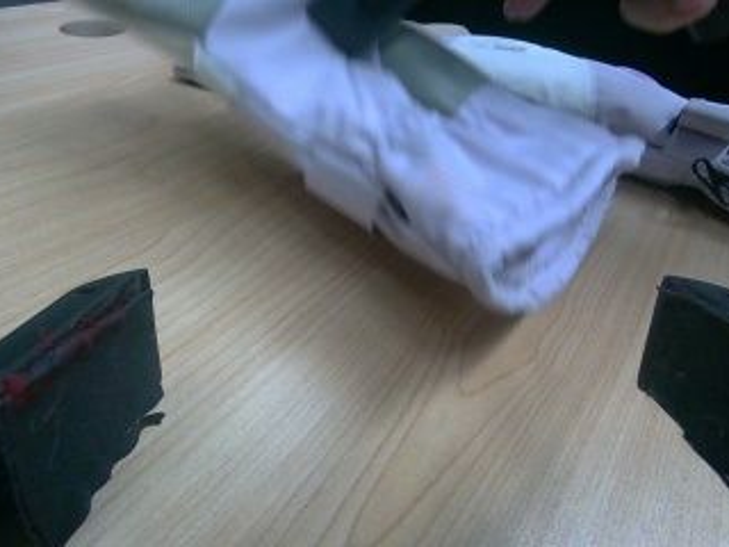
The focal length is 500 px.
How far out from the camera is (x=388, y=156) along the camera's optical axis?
15.0cm

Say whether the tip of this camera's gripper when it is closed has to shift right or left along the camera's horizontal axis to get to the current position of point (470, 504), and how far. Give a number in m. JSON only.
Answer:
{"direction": "right", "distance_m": 0.020}

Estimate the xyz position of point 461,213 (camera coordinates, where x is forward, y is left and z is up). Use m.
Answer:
(0.149, -0.029, 0.018)

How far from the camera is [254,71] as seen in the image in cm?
16.4

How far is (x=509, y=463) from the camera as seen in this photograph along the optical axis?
0.14 metres

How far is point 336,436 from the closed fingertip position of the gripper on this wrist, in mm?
48

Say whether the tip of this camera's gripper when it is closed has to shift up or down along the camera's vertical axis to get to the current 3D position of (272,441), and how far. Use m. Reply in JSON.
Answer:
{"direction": "down", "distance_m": 0.039}

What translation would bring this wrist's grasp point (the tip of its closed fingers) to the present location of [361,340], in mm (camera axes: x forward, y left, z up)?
(53, 8, -15)

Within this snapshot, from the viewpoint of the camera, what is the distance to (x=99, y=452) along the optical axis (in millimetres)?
70

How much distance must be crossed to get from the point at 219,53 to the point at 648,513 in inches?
7.46

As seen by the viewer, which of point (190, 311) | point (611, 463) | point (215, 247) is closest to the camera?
point (611, 463)

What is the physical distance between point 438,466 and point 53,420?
102mm

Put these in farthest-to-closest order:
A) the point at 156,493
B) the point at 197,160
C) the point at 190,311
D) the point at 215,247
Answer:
1. the point at 197,160
2. the point at 215,247
3. the point at 190,311
4. the point at 156,493

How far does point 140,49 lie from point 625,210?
34.3 centimetres

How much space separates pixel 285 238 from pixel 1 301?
102 millimetres

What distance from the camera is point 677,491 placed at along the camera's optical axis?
13.7cm

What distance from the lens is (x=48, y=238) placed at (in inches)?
7.43

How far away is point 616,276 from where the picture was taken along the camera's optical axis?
8.26 inches

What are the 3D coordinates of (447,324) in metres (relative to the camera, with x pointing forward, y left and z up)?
(0.177, -0.029, -0.018)

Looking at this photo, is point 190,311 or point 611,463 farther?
point 190,311

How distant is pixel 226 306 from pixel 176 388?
36 millimetres

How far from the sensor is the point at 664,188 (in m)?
0.28

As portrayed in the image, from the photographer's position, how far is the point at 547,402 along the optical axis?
0.511ft

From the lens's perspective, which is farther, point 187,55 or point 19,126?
point 19,126

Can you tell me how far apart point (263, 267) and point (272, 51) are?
77 millimetres

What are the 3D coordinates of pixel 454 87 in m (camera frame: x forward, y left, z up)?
(0.171, -0.031, 0.064)
